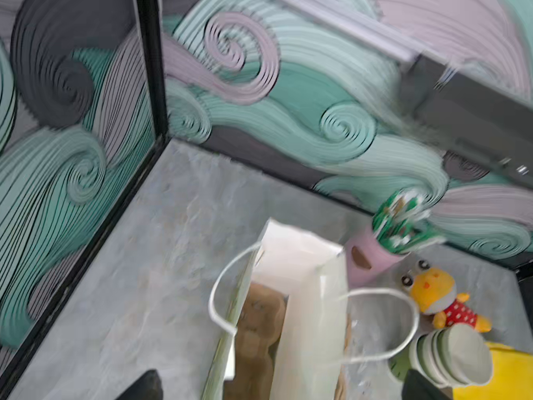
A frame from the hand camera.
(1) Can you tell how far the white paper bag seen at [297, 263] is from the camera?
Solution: 0.424 m
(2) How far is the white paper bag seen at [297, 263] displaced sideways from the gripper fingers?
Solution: right 0.028 m
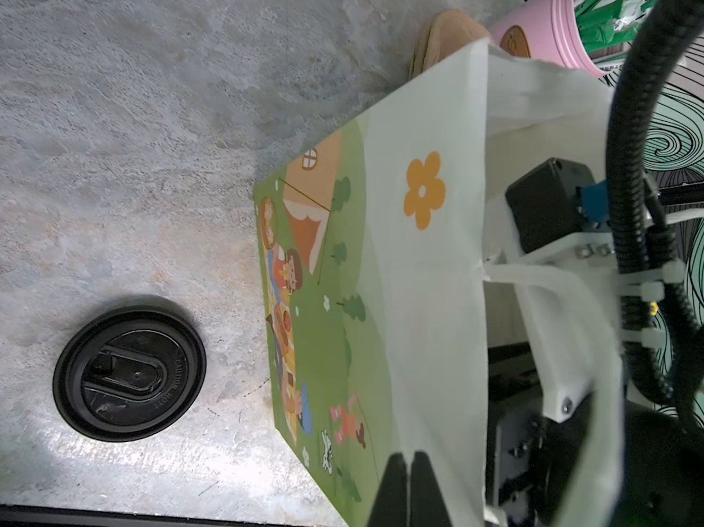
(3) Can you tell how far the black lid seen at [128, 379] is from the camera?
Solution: 0.252 m
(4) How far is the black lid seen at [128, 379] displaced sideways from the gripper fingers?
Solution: left 0.191 m
